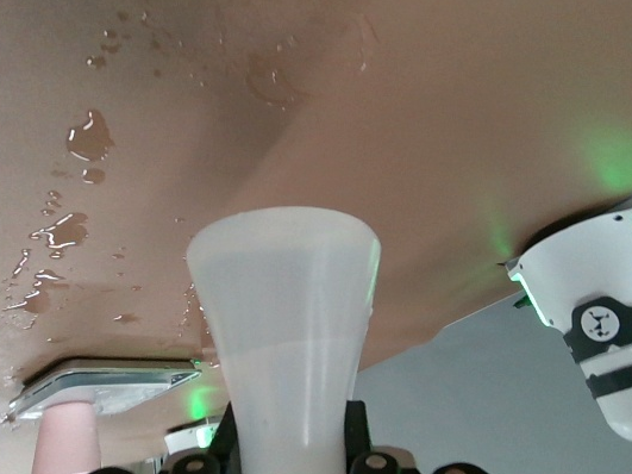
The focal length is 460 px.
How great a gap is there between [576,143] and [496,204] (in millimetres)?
90

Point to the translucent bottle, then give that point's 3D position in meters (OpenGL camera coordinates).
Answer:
[289,360], at (-0.008, -0.038, -0.140)

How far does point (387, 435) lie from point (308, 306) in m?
1.715

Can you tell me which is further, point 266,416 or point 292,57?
point 292,57

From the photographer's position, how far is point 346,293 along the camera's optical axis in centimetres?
14.7

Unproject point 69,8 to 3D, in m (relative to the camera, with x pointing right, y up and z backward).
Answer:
(-0.098, 0.091, -0.189)

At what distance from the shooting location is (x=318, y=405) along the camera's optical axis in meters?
0.138

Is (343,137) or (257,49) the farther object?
(343,137)

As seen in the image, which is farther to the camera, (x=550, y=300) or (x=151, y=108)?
(x=550, y=300)

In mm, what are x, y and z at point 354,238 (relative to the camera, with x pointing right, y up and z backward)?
(13, -1, -152)

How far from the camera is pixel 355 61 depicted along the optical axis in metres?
0.245

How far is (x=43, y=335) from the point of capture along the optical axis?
1.510 ft

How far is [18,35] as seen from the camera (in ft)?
0.633

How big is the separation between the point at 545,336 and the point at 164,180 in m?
1.304

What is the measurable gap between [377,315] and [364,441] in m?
0.570

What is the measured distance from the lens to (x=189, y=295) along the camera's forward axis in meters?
0.463

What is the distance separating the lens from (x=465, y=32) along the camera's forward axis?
0.246 meters

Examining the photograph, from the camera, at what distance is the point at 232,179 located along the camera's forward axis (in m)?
0.311
